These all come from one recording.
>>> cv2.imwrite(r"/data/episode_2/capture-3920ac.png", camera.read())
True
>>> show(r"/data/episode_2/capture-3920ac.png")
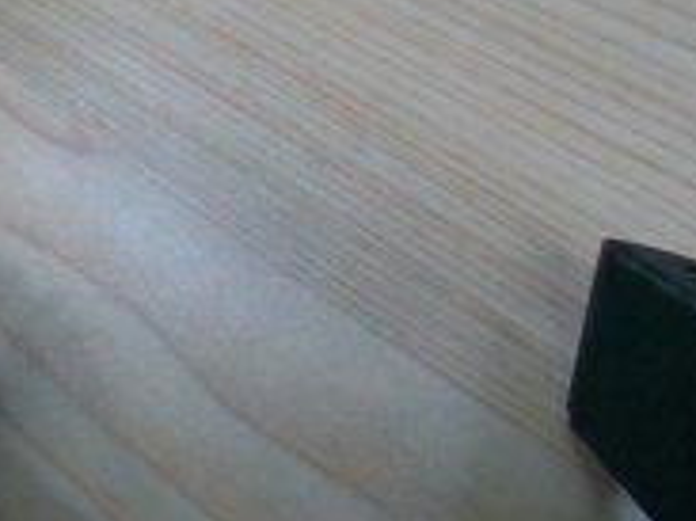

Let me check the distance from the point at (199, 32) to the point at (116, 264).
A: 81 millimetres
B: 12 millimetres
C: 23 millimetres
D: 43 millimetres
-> D
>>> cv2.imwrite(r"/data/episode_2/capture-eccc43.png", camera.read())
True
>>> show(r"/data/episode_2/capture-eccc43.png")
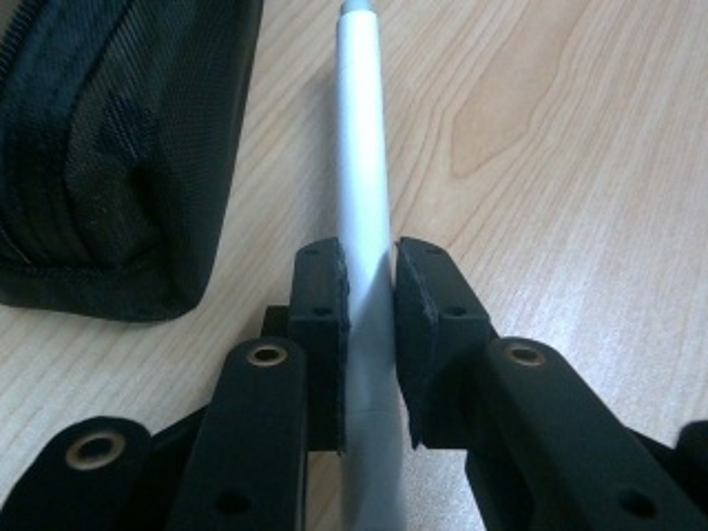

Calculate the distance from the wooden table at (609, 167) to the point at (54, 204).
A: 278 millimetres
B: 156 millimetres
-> B
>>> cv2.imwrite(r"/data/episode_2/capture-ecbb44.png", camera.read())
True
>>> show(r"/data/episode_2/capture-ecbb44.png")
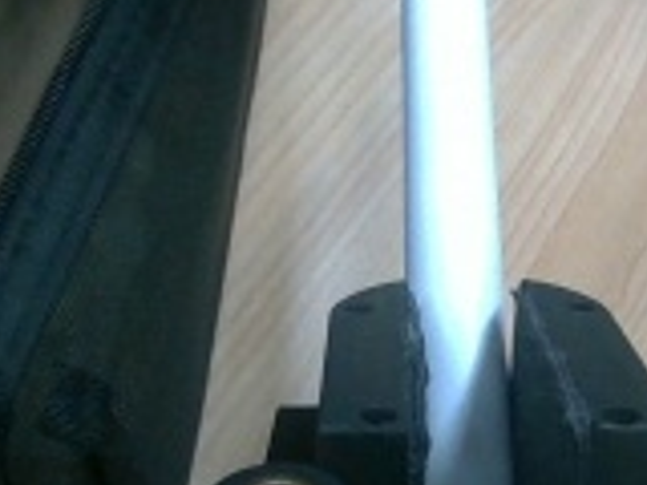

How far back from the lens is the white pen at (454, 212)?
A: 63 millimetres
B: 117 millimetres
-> B
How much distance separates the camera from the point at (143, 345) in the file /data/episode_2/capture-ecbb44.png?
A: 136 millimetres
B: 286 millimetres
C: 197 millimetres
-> A
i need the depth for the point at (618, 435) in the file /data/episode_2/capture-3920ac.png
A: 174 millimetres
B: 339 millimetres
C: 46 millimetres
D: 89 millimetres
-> D
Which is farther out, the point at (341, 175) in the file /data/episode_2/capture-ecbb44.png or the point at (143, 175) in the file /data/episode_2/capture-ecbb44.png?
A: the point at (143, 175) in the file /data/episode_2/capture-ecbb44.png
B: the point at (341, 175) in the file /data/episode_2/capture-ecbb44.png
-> B
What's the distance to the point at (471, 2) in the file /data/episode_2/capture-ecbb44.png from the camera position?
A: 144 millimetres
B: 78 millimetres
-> A
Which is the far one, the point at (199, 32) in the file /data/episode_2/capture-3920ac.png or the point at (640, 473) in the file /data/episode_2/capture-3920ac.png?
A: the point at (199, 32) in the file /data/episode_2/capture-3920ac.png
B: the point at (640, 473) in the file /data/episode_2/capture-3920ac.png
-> A
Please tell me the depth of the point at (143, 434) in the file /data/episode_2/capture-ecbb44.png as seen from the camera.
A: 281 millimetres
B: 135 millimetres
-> B
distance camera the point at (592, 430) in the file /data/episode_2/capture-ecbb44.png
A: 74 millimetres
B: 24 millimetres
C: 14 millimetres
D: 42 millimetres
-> A
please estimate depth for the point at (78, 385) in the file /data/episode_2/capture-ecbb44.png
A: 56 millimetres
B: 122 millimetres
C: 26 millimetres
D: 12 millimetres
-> B
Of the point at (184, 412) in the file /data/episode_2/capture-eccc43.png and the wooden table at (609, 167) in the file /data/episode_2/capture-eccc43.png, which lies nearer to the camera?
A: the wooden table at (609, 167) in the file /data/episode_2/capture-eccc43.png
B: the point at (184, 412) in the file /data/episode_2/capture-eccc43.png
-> B
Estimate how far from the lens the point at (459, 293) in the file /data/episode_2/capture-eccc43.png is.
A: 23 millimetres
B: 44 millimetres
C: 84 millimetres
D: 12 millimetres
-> C
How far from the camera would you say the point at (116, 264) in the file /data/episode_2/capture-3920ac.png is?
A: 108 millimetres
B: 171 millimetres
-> A
